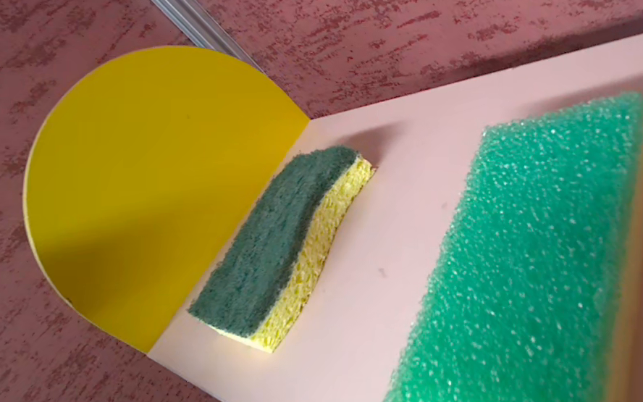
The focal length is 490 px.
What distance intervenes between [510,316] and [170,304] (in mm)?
279

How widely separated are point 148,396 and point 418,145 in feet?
1.98

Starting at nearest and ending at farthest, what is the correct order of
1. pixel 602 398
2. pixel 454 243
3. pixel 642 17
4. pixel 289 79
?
pixel 602 398, pixel 454 243, pixel 642 17, pixel 289 79

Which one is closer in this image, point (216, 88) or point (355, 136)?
point (355, 136)

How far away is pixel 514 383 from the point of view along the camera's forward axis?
0.12m

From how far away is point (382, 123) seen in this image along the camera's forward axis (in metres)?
0.33

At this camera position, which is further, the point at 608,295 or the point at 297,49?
the point at 297,49

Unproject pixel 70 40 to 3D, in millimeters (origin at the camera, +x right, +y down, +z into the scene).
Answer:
(-301, -190, 698)

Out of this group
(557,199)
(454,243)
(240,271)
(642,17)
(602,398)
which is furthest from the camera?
(642,17)

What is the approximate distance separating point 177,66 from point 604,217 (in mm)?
318

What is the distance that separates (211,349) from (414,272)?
14.3 centimetres

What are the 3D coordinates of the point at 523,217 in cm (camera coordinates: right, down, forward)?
(6.8, 0.5, 15.5)

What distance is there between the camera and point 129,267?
359 mm

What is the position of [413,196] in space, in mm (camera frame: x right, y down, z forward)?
(48, -2, 248)

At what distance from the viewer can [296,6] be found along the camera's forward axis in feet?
2.00

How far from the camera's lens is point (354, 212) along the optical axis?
281 millimetres

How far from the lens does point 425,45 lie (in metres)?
0.53

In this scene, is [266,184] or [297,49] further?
[297,49]

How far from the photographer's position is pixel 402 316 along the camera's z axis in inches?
7.95

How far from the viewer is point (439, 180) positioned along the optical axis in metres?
0.24

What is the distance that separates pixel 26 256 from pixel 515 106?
0.62 metres

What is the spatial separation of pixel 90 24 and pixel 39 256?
1.527 ft

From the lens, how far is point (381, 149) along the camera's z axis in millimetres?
306
